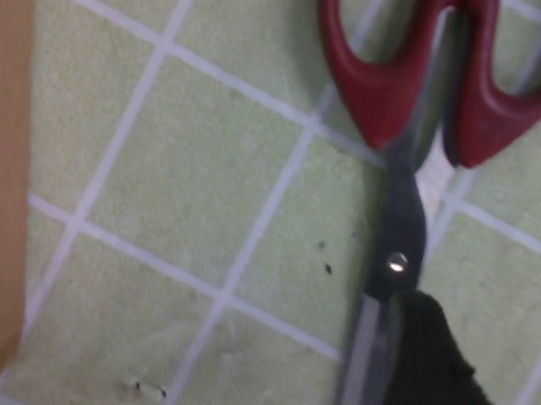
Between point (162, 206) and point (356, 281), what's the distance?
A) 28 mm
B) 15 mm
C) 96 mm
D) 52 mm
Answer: D
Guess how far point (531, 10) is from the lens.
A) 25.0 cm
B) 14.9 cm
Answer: B
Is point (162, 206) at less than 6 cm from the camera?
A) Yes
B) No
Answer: B
